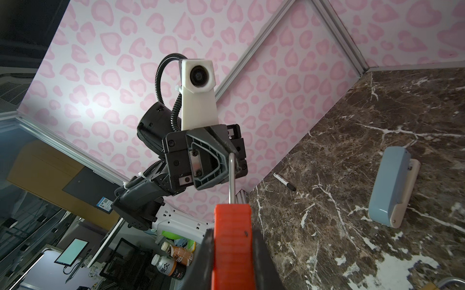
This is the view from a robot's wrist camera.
How long is the blue stapler, measured along its longest visible side in millimeters? Roughly is fine. Spell it out.
One hundred forty-six millimetres.
What is the direct line distance between the blue stapler near (398,171) and the marker near (276,175) in millimeters? Roughly is fine. Spell it out.
Three hundred eighty-four millimetres.
Checking: how far is the marker from my camera right now in millimeters? Roughly is fine. Spell it out.
Six hundred sixty-nine millimetres.
